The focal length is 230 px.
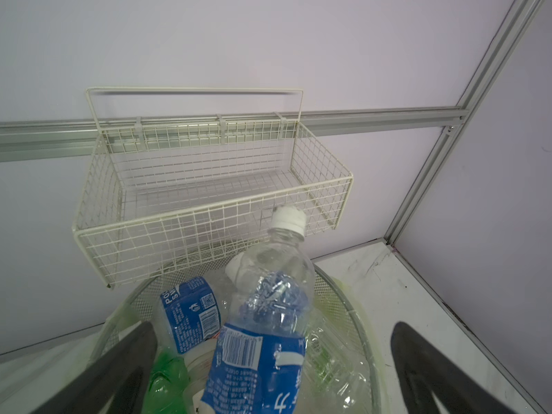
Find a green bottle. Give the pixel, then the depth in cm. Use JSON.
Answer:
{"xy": [165, 373], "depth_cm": 25.0}

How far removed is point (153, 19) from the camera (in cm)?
24.5

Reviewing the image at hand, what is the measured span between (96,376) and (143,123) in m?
0.295

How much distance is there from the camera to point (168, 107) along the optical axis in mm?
301

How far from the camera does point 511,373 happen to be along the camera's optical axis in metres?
0.554

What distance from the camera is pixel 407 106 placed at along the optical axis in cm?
47.5

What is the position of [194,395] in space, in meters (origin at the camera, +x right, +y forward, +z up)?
(-0.079, 0.228, -0.171)

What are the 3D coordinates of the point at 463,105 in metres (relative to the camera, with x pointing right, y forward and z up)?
(0.427, 0.527, 0.217)

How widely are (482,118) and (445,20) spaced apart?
0.244 metres

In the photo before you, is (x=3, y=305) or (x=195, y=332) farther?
(x=3, y=305)

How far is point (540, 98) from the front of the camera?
17.10 inches

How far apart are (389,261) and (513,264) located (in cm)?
26.2

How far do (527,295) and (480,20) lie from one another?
52.8cm

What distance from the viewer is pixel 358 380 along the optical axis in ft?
0.717

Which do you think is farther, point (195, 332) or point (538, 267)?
point (538, 267)

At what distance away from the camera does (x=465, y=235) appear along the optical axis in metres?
0.592

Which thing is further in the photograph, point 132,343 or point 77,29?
point 77,29

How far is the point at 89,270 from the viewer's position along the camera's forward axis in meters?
0.413
